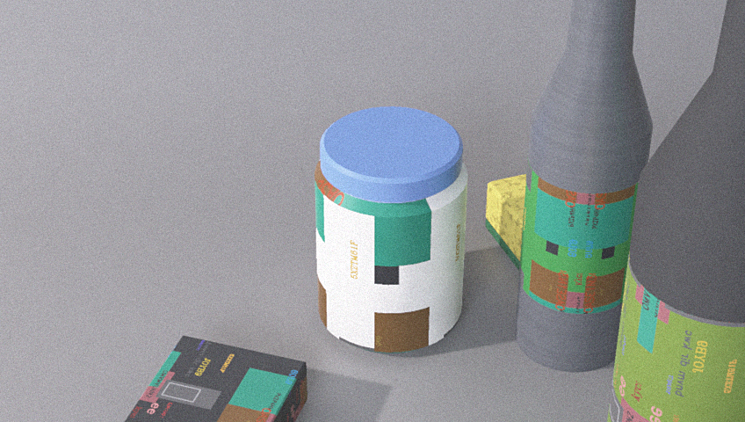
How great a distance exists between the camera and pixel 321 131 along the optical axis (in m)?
0.952

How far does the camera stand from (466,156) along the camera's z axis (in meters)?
0.927

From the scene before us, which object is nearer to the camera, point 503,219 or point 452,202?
point 452,202

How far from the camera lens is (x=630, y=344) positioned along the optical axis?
1.933ft

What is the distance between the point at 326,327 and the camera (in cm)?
77.2

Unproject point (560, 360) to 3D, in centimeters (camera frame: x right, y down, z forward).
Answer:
(10.0, 8.0, 74.8)

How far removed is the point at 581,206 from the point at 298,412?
0.585 ft

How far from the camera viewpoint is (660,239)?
21.58 inches

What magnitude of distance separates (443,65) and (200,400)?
0.413 m

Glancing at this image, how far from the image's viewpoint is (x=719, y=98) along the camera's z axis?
0.525 meters

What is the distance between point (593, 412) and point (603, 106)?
0.164 meters

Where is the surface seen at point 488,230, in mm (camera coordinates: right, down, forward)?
(70, 12, 858)

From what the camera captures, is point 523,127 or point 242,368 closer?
point 242,368

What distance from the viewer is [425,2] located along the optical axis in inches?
43.80

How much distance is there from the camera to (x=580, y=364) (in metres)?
0.748

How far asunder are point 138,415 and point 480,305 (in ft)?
0.700

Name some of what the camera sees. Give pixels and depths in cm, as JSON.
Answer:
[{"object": "jar", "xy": [390, 229], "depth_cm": 70.9}]

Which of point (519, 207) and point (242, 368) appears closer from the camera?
point (242, 368)
